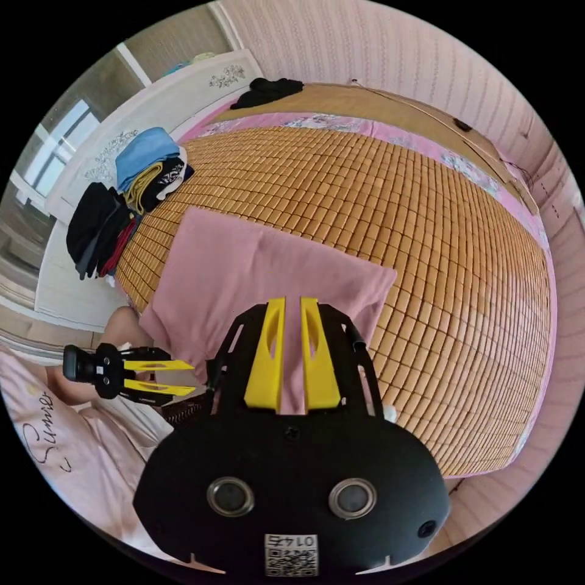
How far does the camera sit from the surface at <177, 251>? Roughly is fine. 13in
Distance from camera: which is greater, the surface at <192, 253> or the surface at <424, 388>? the surface at <192, 253>
Is the surface at <400, 370> or is the surface at <208, 354> the farther one from the camera? the surface at <208, 354>
Depth estimate for the surface at <329, 372>, please. Roughly is fine. 3in
From the viewpoint of this shot, is the surface at <181, 245> under 30in away? Yes or no? yes
How far from the surface at <400, 370> is the surface at <181, 245>? Roughly is fine. 19in
